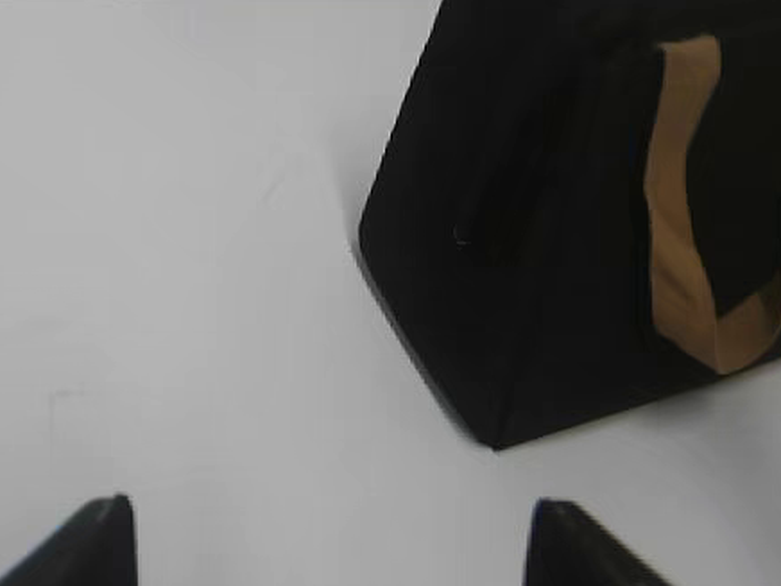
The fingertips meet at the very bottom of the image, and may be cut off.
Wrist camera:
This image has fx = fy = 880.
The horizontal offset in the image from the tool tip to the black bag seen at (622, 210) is 10.7 centimetres right.
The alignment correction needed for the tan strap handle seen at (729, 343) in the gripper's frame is 17.2 centimetres right and 6.6 centimetres down.
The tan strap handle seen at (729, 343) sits 37.8 centimetres from the camera.
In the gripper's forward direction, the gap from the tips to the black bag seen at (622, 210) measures 21.6 centimetres.
